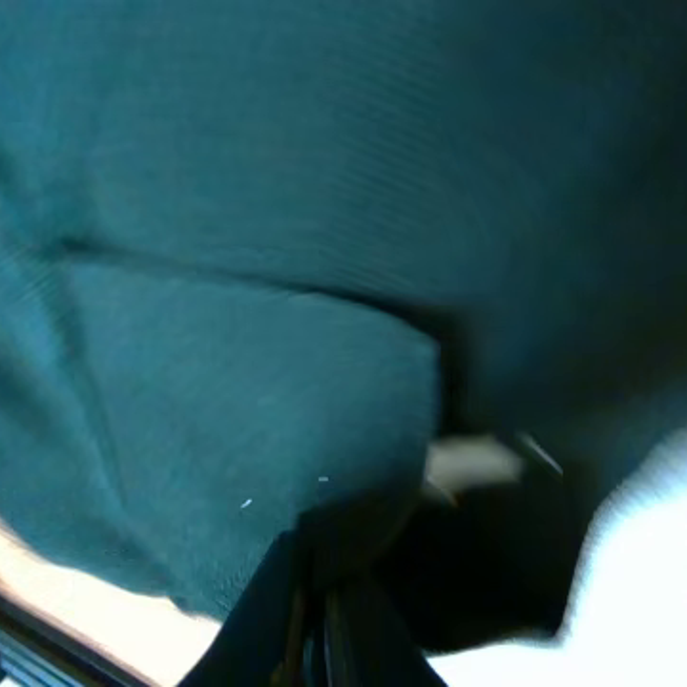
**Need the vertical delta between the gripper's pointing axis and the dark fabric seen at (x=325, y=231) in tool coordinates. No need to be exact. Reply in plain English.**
0.03 metres up relative to the gripper axis.

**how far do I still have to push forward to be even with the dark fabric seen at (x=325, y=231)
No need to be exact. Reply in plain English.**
0.10 metres.

